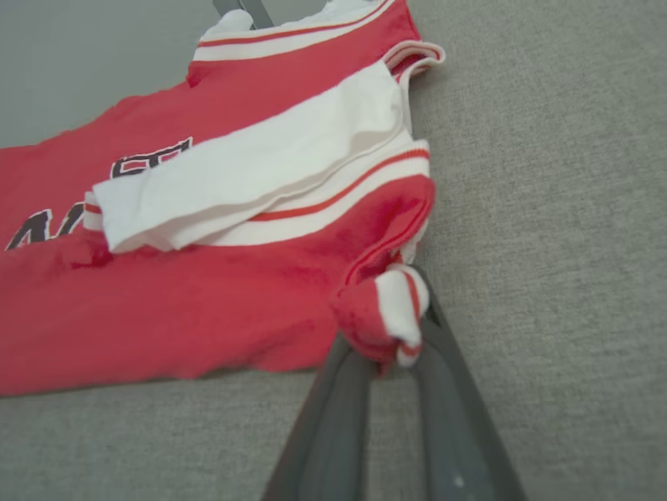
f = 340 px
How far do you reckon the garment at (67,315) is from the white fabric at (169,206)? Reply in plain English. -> They're about 7.2 cm apart.
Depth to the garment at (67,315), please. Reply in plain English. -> Estimated at 14.3 cm.
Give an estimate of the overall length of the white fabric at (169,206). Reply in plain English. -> close to 12.5 cm
